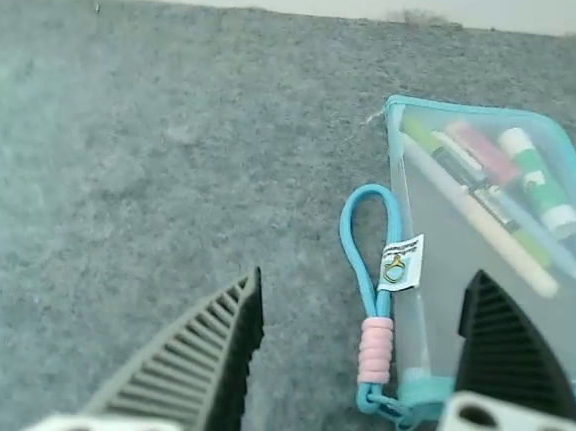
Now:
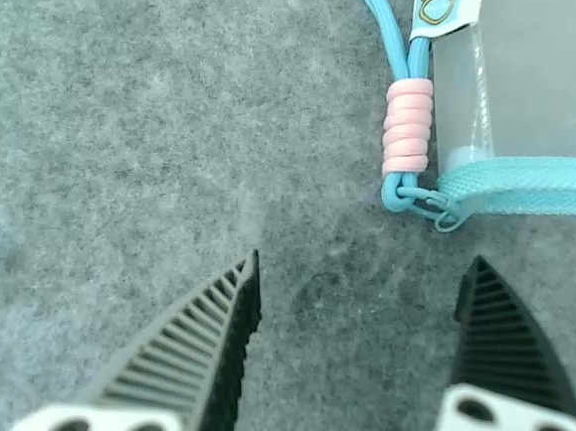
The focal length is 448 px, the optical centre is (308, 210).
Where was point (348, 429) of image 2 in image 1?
out of view
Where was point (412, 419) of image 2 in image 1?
out of view
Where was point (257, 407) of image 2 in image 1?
out of view
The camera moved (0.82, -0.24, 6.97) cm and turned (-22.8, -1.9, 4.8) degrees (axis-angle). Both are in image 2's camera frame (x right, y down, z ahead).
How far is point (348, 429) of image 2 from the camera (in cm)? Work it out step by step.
Match in image 1: out of view, so can't triangulate
Depth by eye ≈ 13.8 cm
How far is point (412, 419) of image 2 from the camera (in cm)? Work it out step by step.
Match in image 1: out of view, so can't triangulate
Depth by eye ≈ 13.8 cm
